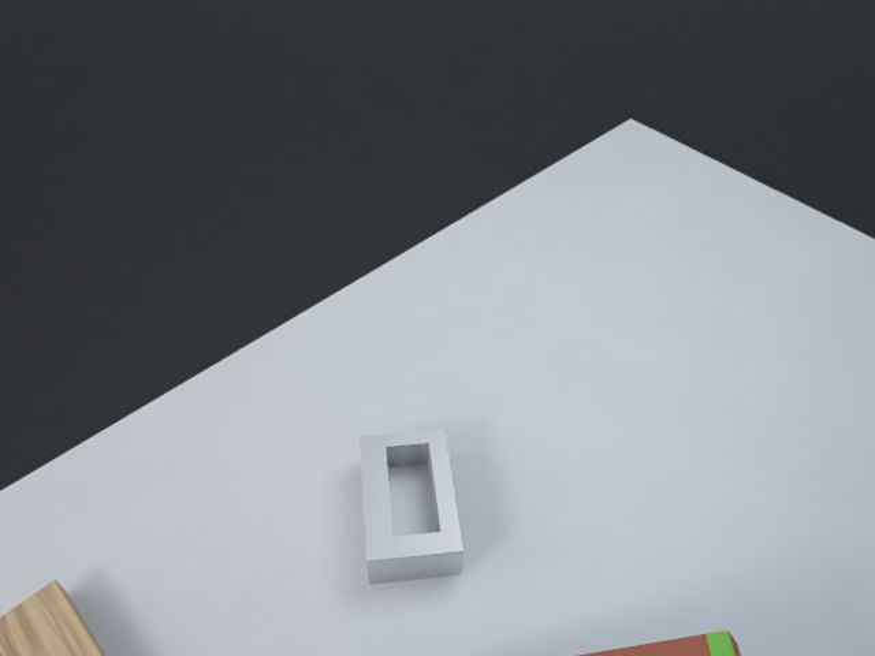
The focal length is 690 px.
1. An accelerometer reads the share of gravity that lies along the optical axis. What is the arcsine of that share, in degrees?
48 deg
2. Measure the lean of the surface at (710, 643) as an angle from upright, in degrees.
59 deg
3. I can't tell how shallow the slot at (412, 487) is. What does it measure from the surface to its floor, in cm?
2.0 centimetres
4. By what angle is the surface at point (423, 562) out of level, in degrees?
89 deg
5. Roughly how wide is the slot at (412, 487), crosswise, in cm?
2.2 centimetres
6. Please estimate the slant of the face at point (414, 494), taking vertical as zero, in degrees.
90 deg
